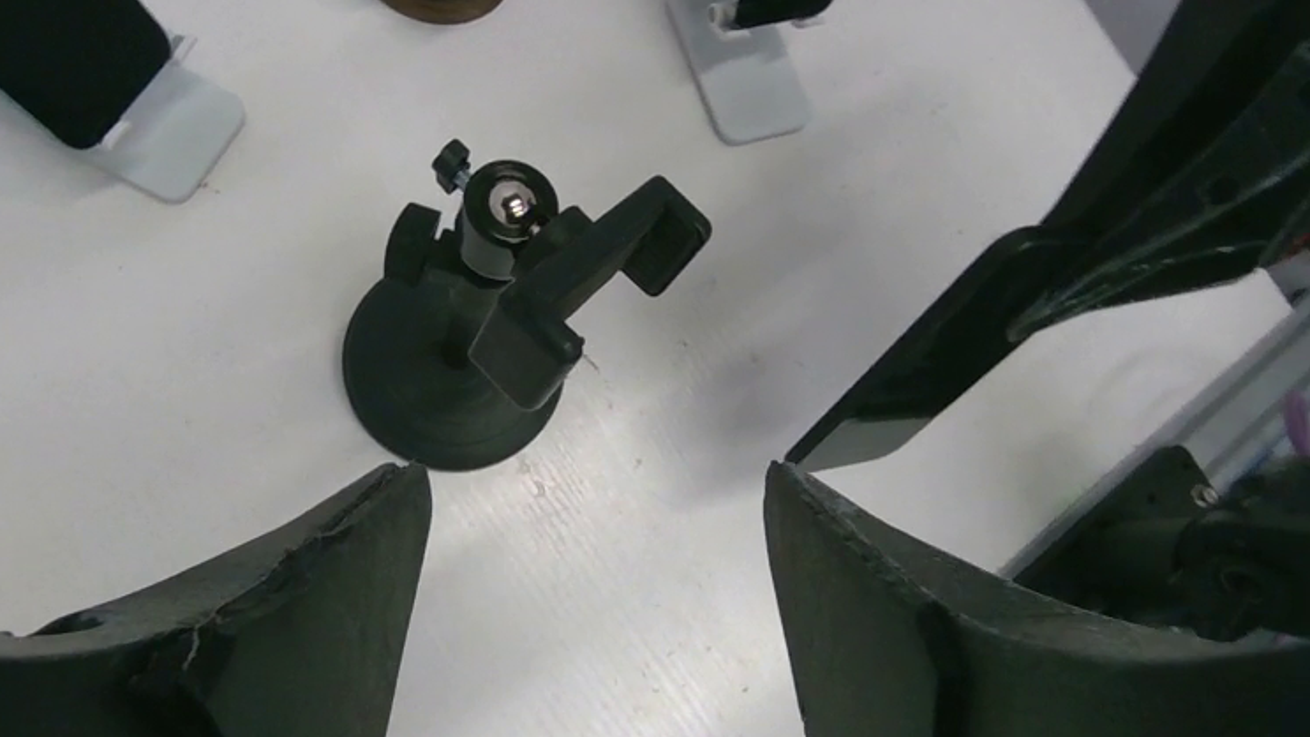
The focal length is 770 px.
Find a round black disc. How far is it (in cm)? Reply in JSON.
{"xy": [432, 409], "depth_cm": 37.6}
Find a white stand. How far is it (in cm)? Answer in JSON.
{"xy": [163, 148], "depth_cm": 37.6}
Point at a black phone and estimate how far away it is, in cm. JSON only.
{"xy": [37, 13], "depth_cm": 29.5}
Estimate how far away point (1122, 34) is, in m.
0.581
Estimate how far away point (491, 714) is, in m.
0.366
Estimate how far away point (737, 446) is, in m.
0.426
